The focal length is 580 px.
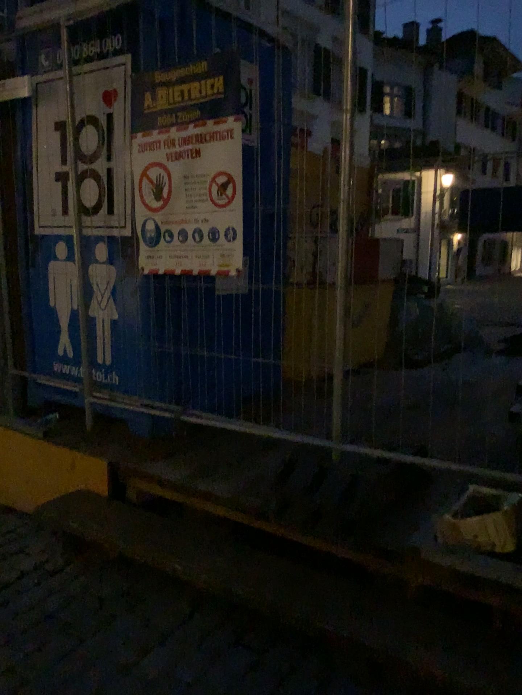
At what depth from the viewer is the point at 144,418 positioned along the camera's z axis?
2.96 meters

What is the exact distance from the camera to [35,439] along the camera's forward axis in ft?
10.5

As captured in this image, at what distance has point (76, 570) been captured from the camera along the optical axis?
263 centimetres

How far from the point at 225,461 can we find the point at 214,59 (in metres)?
1.75

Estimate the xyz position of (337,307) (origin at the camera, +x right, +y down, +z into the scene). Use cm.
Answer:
(28, -12, 210)

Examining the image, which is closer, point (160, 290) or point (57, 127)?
point (160, 290)

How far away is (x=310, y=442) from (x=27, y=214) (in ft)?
7.33

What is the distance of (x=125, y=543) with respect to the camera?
241 cm

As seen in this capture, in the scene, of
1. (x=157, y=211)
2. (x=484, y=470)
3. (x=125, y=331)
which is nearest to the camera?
(x=484, y=470)

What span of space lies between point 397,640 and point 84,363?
2101mm

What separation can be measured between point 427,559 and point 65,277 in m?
2.30

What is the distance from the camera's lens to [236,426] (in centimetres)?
235

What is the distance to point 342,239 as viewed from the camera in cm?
206

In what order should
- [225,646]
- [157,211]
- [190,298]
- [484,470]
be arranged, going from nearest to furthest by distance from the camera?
[225,646]
[484,470]
[157,211]
[190,298]

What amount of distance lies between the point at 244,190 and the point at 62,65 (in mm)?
1134

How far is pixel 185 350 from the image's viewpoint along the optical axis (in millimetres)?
2711

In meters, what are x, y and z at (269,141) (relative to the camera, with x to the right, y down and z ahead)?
(0.05, -1.16, 3.36)

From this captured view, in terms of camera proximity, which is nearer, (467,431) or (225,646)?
(225,646)

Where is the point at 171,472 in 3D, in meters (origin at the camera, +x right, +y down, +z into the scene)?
(-0.41, 0.62, 2.68)

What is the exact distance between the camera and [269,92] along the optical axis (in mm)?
3189

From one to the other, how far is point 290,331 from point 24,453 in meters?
1.94

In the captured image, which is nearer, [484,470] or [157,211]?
[484,470]

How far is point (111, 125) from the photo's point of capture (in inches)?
110
